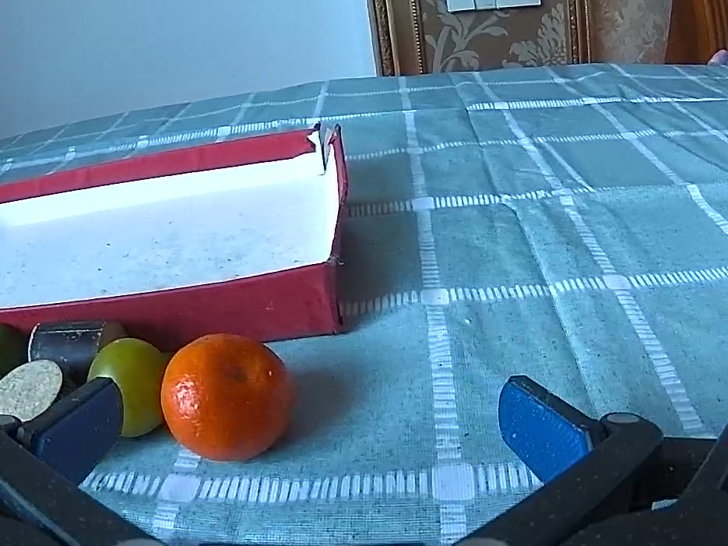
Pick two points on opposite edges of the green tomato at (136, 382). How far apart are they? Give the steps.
True size: about 3.4 cm
Edge pixels: (113, 341), (160, 424)
Apparent size = sqrt((160 - 113)^2 + (424 - 341)^2) = 95 px
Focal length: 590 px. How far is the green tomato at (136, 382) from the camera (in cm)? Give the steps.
Depth = focal length * true size / apparent size = 590 * 3.4 / 95 = 21.1 cm
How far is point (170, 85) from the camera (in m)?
0.92
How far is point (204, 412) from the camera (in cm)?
17.7
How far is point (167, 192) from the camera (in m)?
0.41
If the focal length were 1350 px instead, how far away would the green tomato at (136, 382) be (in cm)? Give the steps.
Depth = focal length * true size / apparent size = 1350 * 3.4 / 95 = 48.3 cm
